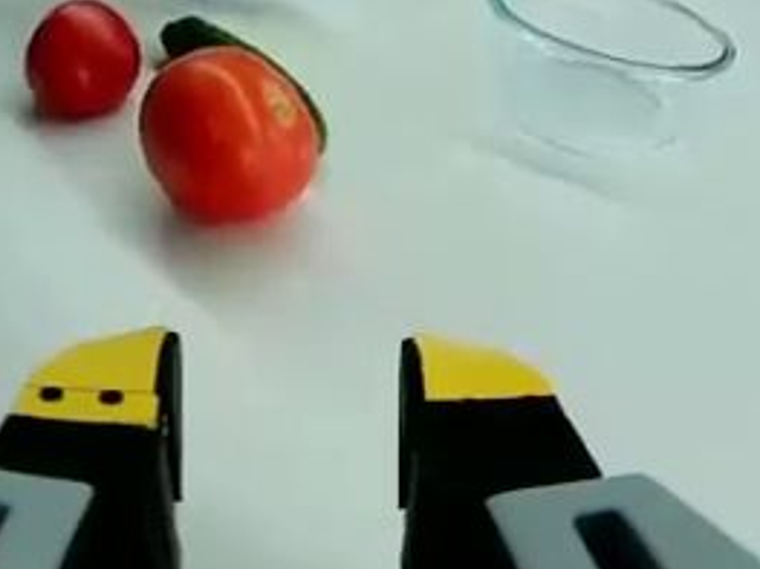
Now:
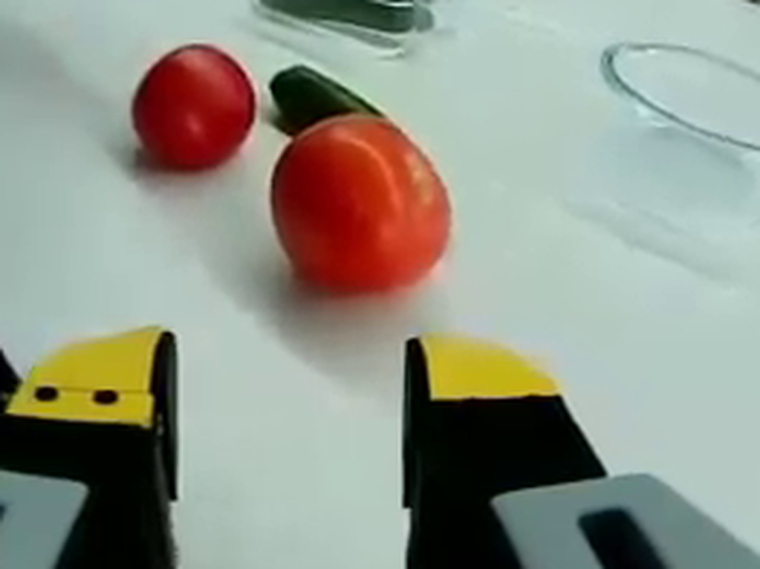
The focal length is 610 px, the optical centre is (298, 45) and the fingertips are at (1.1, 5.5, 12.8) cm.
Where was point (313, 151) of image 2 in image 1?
[174, 82]
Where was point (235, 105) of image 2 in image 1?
[120, 53]
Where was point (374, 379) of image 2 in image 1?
[251, 314]
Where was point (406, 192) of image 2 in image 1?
[262, 115]
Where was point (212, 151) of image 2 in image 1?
[100, 99]
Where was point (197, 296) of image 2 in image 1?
[83, 237]
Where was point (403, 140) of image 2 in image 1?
[263, 68]
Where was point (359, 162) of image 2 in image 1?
[216, 89]
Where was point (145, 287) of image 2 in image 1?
[35, 232]
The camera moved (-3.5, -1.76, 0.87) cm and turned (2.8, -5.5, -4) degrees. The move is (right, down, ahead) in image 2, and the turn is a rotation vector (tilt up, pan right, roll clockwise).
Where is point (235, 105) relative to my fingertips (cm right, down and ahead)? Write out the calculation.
Match in image 1: (120, 53)
Lens distortion: too large to triangulate
Depth ≈ 33.1 cm
Right of the camera = (x - centre x) * depth / focal length = (235 - 298) * 33.1 / 610 = -3.4 cm
Down from the camera = (y - centre y) * depth / focal length = (105 - 45) * 33.1 / 610 = 3.3 cm
From the fingertips = (right, down, depth) - fingertips = (-3.4, 3.3, 33.1) - (1.1, 5.5, 12.8) = (-4.5, -2.2, 20.3) cm
Between the fingers? no
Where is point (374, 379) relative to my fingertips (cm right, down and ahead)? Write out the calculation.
Match in image 1: (251, 314)
Lens distortion: too large to triangulate
Depth ≈ 21.1 cm
Right of the camera ≈ 2.9 cm
Down from the camera ≈ 13.1 cm
From the fingertips = (right, down, depth) - fingertips = (2.9, 13.1, 21.1) - (1.1, 5.5, 12.8) = (1.8, 7.6, 8.3) cm
Between the fingers? no
